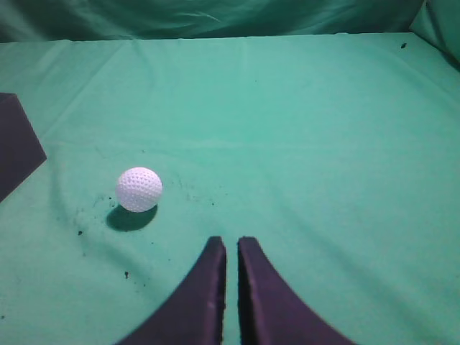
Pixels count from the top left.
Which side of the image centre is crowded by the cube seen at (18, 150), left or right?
left
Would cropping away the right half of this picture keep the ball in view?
yes
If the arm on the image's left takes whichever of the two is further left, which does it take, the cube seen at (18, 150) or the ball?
the cube
